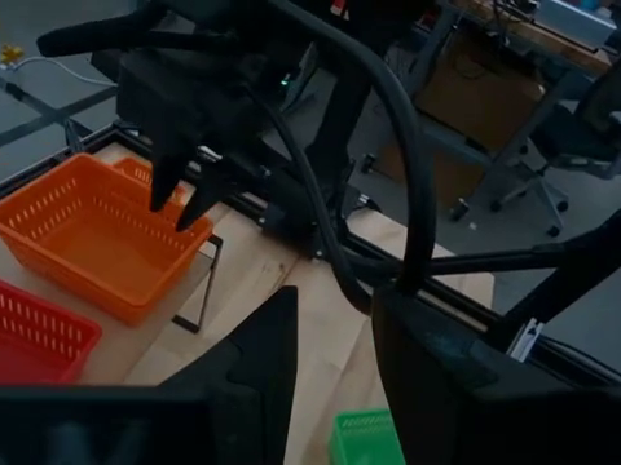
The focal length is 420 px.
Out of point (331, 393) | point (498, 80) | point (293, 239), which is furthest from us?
point (498, 80)

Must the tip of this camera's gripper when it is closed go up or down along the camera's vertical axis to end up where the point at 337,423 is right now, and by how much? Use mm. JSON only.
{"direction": "down", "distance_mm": 192}

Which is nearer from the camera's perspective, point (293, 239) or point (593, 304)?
point (293, 239)

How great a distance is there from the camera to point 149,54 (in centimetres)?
23.4

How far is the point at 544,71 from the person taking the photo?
6.694ft

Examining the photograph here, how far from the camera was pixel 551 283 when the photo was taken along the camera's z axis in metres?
0.57

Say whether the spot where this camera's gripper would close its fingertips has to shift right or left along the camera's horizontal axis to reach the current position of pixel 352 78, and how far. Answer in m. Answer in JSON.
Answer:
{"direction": "right", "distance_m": 0.044}

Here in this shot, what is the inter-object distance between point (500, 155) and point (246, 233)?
1954mm

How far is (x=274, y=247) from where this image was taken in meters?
0.68

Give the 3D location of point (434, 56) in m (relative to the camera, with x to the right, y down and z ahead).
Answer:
(0.590, -0.845, 2.015)

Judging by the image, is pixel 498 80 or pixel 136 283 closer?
pixel 136 283

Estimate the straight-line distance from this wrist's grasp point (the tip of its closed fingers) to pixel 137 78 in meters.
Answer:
0.19

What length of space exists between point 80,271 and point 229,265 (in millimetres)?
314

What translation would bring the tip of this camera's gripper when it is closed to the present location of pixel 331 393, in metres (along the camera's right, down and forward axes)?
(0.020, 0.191, 0.437)

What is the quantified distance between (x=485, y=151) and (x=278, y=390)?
2.48m

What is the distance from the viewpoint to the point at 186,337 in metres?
0.53

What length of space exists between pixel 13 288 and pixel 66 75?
232.9 centimetres

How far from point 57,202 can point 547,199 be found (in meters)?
2.98

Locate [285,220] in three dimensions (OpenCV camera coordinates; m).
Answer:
(-0.042, -0.020, 0.690)

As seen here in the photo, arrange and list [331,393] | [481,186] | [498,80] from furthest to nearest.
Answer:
[481,186], [498,80], [331,393]

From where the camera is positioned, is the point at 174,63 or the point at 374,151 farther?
the point at 374,151

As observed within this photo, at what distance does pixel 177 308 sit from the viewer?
39.8cm

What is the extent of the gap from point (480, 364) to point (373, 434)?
19.97 inches

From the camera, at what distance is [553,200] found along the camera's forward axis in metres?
2.83

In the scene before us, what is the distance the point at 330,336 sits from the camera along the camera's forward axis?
0.60 metres

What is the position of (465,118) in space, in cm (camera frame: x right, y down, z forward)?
(81.1, -60.2, 221.7)

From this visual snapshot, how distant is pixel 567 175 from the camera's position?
3309 millimetres
